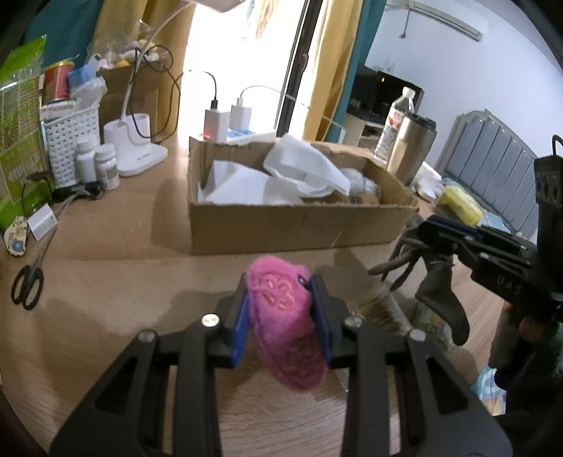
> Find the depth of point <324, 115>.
That's 39.1 inches.
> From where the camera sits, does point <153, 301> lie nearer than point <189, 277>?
Yes
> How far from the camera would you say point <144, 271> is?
6.6 inches from the camera.
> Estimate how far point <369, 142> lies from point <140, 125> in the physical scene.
Somewhere around 57.3 inches.
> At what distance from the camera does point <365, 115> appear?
Somewhere near 50.0 inches.
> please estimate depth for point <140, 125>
It's roughly 10.8 inches from the lens.
